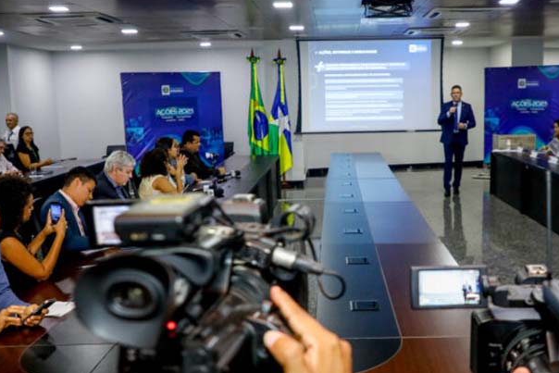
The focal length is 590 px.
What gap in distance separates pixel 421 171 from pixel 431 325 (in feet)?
32.3

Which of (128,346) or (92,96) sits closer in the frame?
(128,346)

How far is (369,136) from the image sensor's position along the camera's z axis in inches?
480

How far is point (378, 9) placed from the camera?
6060mm

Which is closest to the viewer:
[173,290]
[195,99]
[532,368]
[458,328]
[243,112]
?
[173,290]

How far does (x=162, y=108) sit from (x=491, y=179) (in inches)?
206

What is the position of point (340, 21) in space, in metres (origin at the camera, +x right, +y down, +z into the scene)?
(0.82, -2.22, 8.00)

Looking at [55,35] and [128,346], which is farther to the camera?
[55,35]

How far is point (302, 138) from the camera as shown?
1098 cm

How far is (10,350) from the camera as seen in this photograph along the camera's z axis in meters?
2.19

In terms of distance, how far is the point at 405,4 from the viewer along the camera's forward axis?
5.89 m

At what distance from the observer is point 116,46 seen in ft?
38.7

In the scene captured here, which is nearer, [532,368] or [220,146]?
[532,368]

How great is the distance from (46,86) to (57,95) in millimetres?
383

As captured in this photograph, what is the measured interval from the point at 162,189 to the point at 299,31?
4.83m

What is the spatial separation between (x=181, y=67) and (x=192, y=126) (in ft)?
10.8

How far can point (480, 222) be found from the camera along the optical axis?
6.96 m

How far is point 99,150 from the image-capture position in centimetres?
1317

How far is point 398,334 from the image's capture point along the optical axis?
2185 millimetres

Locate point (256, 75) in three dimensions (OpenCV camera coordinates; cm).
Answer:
(-36, -185, 1003)

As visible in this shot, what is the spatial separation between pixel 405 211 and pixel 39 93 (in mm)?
9766

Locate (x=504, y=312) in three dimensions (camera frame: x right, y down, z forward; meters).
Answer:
(0.46, 0.26, 1.15)

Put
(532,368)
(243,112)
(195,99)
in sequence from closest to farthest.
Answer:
(532,368) < (195,99) < (243,112)
